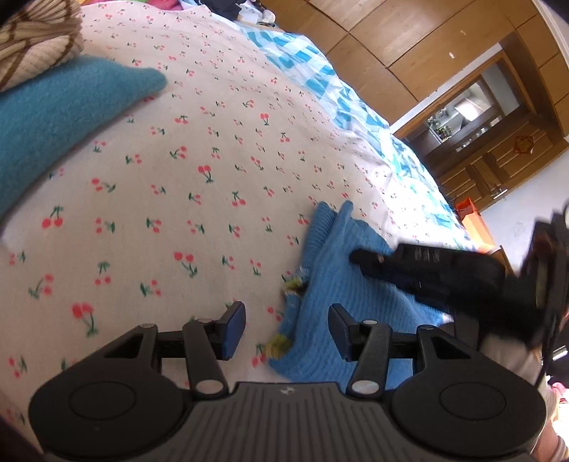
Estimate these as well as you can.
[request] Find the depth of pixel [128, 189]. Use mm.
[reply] Approximately 153 millimetres.
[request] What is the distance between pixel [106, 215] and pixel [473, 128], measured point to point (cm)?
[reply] Approximately 490.4 centimetres.
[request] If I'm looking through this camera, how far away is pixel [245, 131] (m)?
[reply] Approximately 0.281 metres.
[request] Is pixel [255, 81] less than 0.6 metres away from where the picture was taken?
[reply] Yes.
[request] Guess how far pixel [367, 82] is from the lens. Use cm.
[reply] Approximately 182.5 centimetres.
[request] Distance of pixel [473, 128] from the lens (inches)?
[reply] Approximately 128.6 inches.
